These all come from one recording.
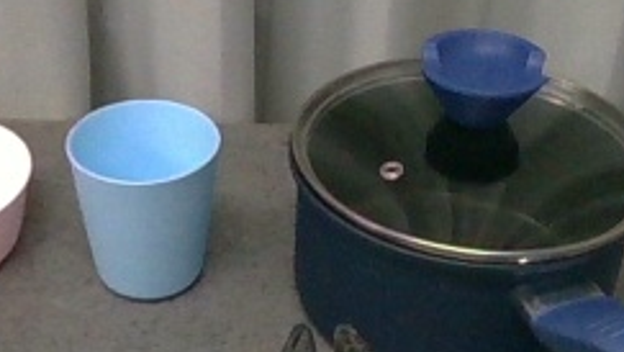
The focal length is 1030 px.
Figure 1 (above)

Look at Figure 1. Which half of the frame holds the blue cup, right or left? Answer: Left
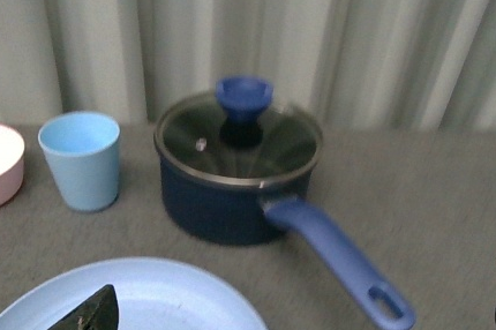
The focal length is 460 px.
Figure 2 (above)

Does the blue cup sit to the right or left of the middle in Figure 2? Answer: Left
